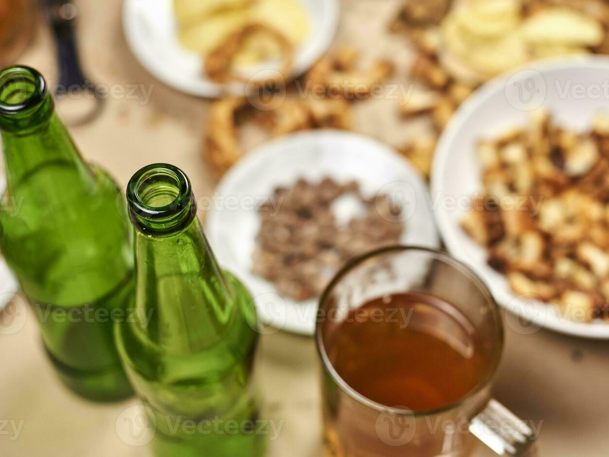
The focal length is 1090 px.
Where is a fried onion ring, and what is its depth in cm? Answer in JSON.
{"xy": [234, 47], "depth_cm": 84.6}
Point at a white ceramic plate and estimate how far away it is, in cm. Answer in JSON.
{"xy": [310, 166], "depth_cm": 80.1}
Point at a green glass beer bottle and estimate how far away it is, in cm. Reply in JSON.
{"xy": [62, 236], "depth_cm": 64.0}
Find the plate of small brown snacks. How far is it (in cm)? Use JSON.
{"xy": [312, 218], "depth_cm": 77.3}
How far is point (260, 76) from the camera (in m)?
0.843
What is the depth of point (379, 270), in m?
0.629
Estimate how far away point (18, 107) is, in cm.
56.3
